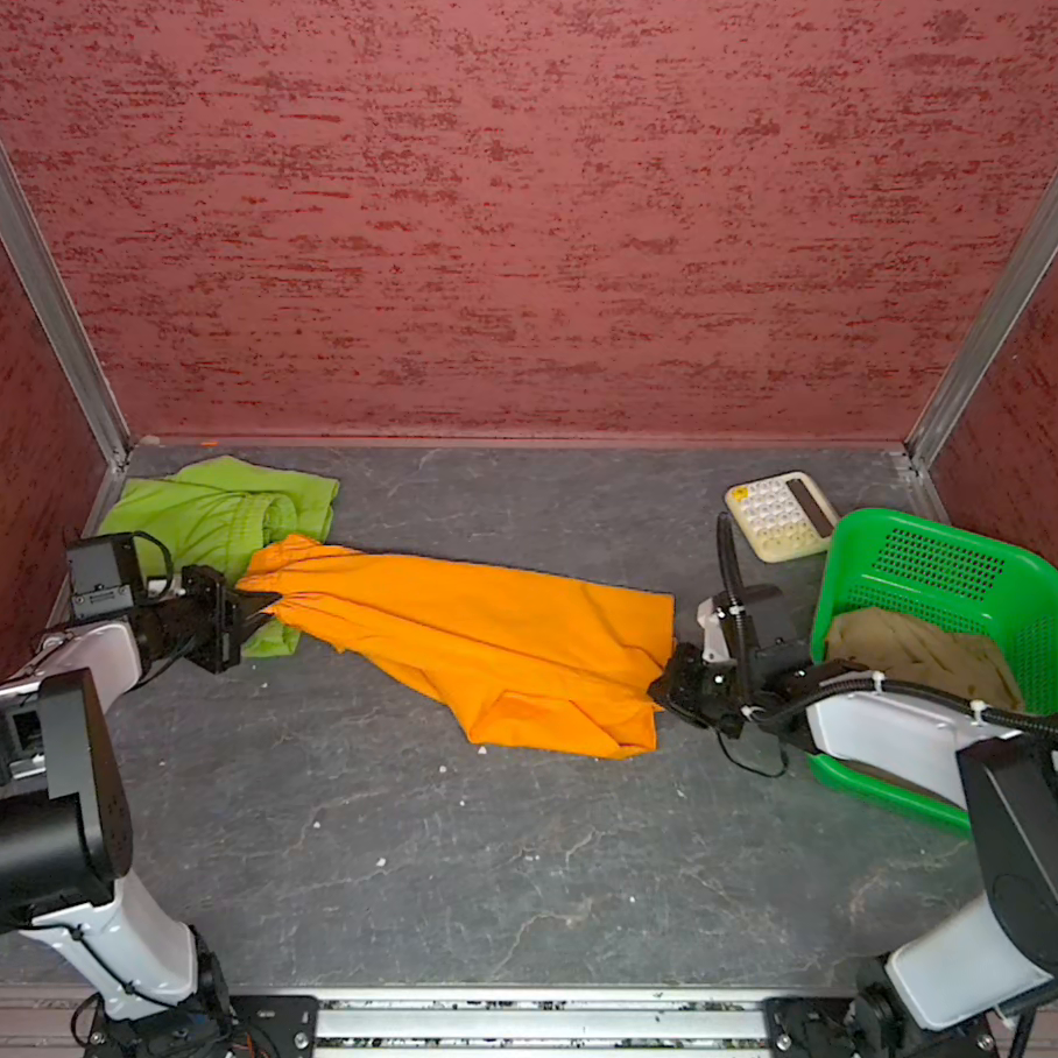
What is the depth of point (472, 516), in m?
1.166
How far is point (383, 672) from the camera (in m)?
0.974
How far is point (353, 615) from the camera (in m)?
0.932
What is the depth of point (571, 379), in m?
1.198
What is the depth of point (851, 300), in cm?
109.6
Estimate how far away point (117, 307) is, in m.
1.106
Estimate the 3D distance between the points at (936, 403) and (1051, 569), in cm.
31.1
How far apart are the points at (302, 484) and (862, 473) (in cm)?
80.4
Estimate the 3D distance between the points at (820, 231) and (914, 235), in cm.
12.0
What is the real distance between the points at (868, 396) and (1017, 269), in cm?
24.9
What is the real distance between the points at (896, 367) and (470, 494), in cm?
62.6
